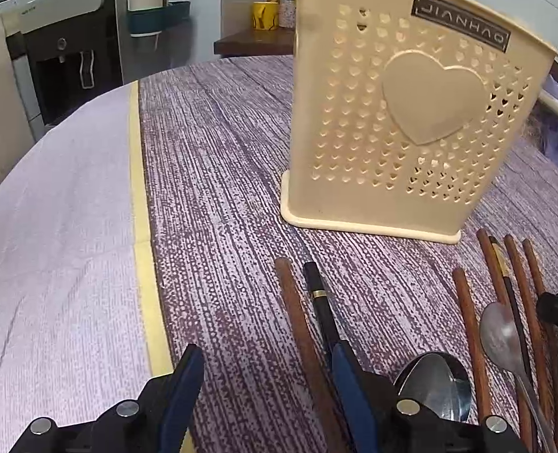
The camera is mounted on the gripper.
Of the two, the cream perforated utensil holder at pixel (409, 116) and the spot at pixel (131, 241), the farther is the spot at pixel (131, 241).
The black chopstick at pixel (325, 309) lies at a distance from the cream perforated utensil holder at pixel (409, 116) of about 10.5 centimeters.
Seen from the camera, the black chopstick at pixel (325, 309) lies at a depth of 15.0 centimeters.
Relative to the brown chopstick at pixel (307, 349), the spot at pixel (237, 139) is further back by 13.4 centimeters.
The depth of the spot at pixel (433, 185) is 16.9 centimeters.
